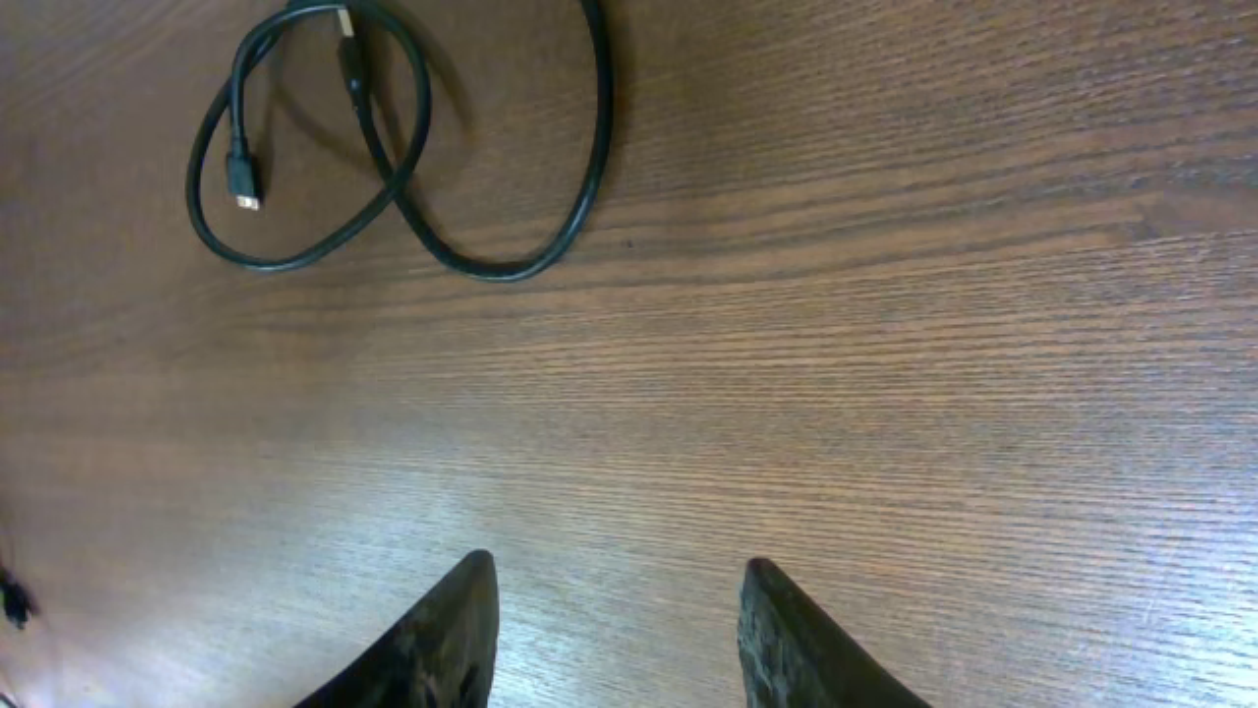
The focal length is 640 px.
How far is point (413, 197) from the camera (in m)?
0.272
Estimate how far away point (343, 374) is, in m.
0.316
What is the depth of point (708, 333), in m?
0.215
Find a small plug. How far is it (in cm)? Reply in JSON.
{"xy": [242, 176], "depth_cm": 31.4}
